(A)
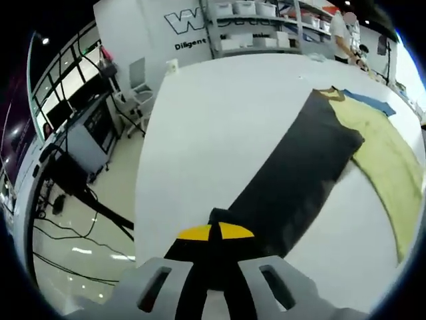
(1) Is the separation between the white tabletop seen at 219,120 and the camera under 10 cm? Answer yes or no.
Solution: No.
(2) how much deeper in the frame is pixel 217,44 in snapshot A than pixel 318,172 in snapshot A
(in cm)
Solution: 138.4 cm.
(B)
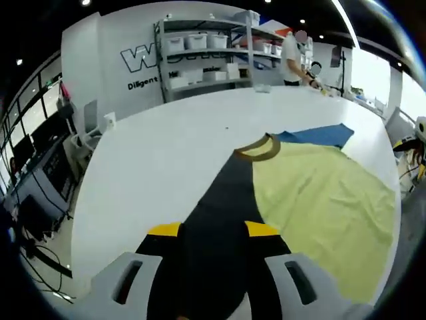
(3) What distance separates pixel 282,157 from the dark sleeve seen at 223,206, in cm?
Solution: 17.4 cm.
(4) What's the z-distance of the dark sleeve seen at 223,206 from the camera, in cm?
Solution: 20.4 cm.
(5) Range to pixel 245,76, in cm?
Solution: 237.3 cm.
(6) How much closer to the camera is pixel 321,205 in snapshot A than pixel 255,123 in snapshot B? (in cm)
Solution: 33.0 cm.
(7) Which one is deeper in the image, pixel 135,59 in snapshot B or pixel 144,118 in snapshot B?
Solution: Pixel 135,59 in snapshot B.
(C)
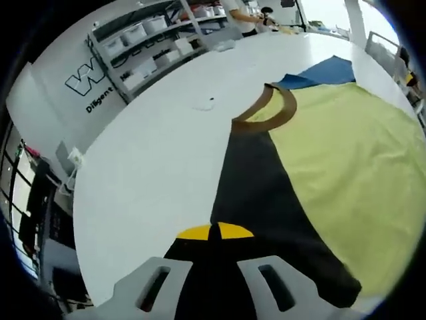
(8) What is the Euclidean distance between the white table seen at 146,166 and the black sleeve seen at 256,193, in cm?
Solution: 17.8 cm.
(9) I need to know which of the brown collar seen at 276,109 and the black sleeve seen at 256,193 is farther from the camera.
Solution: The brown collar.
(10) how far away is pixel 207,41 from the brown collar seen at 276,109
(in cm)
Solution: 203.1 cm.
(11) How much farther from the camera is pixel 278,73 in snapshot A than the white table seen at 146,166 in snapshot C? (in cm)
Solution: 18.6 cm.
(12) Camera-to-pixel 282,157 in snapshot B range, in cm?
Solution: 28.5 cm.
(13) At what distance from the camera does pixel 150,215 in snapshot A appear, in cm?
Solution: 15.0 cm.
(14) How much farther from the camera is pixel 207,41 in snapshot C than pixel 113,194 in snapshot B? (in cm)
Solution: 121.6 cm.
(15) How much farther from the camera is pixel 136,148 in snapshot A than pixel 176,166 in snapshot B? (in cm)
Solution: 127.8 cm.
